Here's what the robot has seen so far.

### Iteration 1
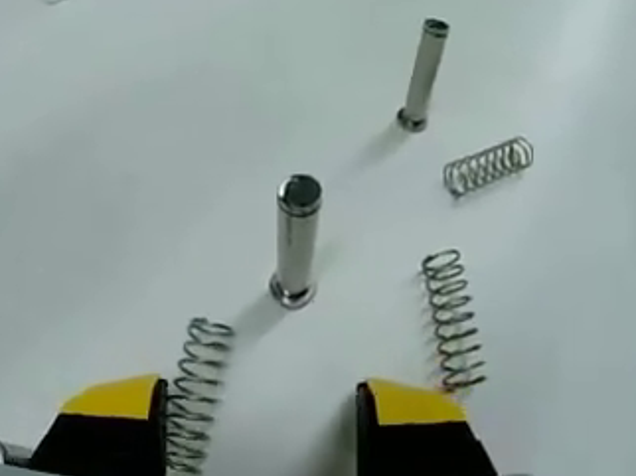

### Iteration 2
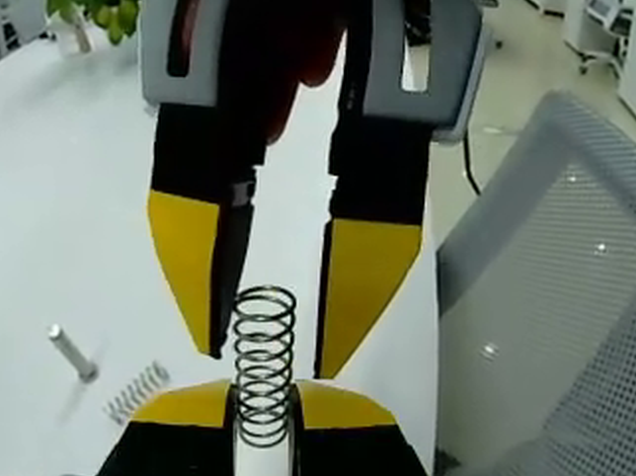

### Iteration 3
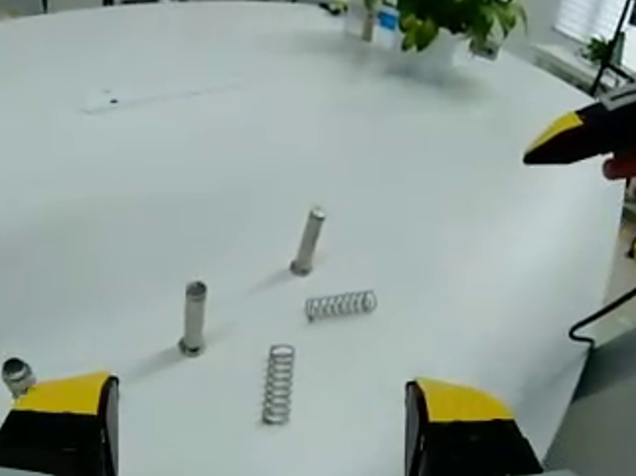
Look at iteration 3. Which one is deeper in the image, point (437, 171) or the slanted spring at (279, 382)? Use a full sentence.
Between the slanted spring at (279, 382) and point (437, 171), the more distant from the lens is point (437, 171).
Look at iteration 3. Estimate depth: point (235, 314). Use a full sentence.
Measured from the camera, point (235, 314) is 28.0 centimeters away.
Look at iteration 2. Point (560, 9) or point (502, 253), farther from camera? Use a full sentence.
Between point (560, 9) and point (502, 253), the one lying at greater depth is point (560, 9).
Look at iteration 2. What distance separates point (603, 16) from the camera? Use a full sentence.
Point (603, 16) is at a depth of 206.3 centimeters.
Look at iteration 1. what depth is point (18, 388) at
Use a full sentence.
Point (18, 388) sits 12.1 centimeters from the camera.
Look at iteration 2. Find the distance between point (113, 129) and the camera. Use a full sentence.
From where the picture was taken, point (113, 129) is about 52.5 centimeters away.
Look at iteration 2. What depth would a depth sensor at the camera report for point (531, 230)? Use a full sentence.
The range from the camera to point (531, 230) is 26.3 centimeters.
